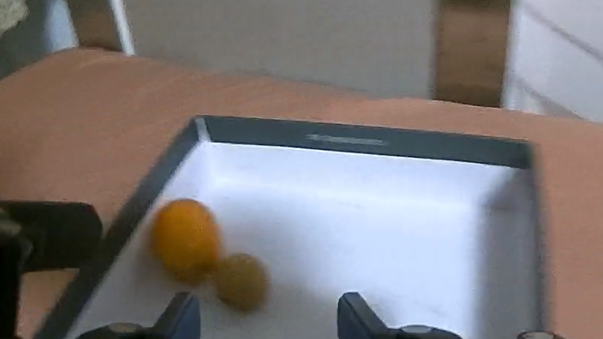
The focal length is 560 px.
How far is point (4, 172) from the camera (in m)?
0.34
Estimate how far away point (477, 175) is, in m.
0.25
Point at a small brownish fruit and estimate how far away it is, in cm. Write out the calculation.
Location: (244, 280)
Edge pixels: (215, 270), (268, 295)
Apparent span = sqrt((268 - 215)**2 + (295 - 270)**2) = 59 px
Actual span ~ 2.4 cm
Distance from the camera = focal length * actual span / apparent span = 560 * 2.4 / 59 = 22.8 cm
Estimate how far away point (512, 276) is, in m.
0.22
